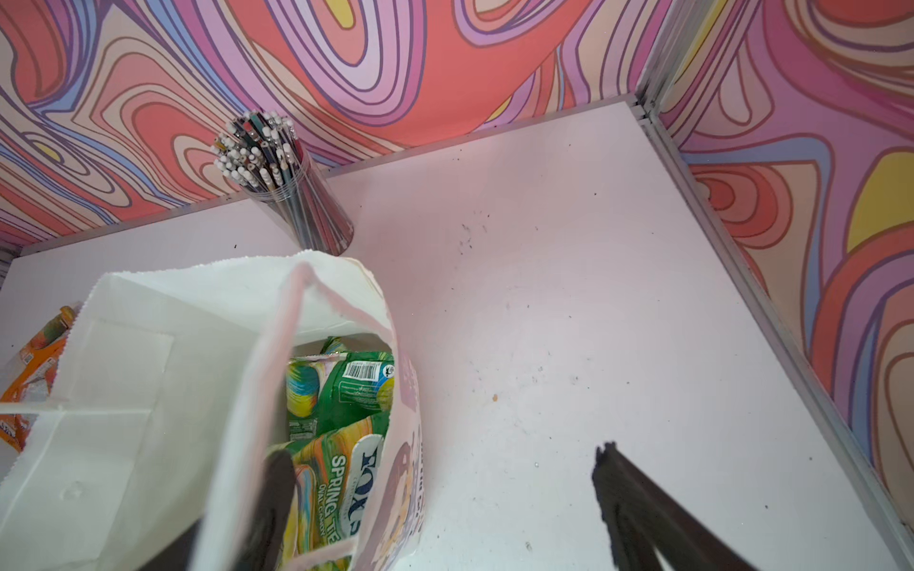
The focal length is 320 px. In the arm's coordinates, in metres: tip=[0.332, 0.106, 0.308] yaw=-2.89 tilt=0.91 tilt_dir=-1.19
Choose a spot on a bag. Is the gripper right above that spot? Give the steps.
Bag: at (160, 413)
Spot straight below the gripper: (476, 449)
Offset right in the picture ~ -0.188 m
Offset up in the picture ~ 0.024 m
Picture right, in the arm's axes = (cos(yaw), sin(yaw)) = (cos(-2.89), sin(-2.89)) = (-0.969, -0.249)
Picture up, in the arm's axes = (-sin(yaw), cos(yaw)) = (0.249, -0.969)
Move = offset right * picture right + offset up * picture up = -0.188 * (-0.969, -0.249) + 0.024 * (0.249, -0.969) = (0.188, 0.024) m
New position = tip + move = (0.332, 0.106) + (0.188, 0.024) = (0.520, 0.130) m
Distance to move = sqrt(0.188**2 + 0.024**2) = 0.190 m
Lined up (within 0.02 m)? 0.190 >= 0.02, so no
